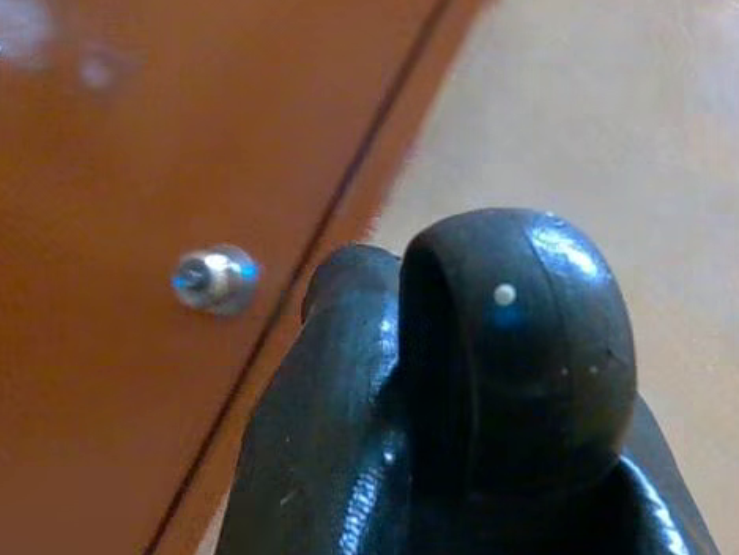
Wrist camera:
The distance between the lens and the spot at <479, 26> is 0.551 m.
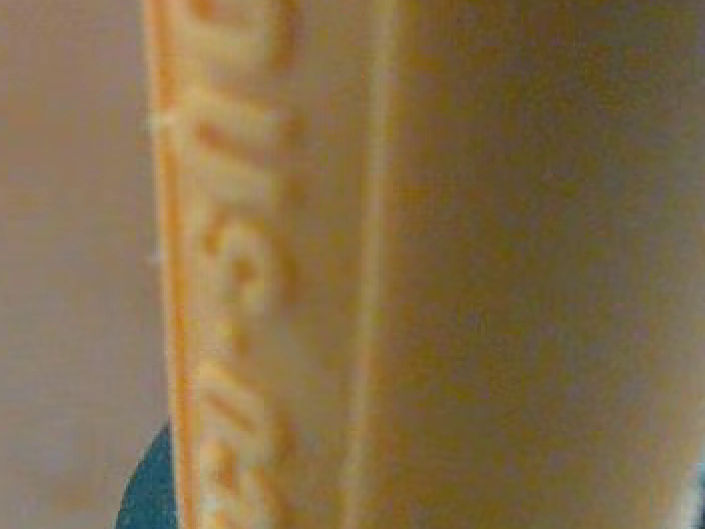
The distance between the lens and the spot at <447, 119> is 0.047 m.
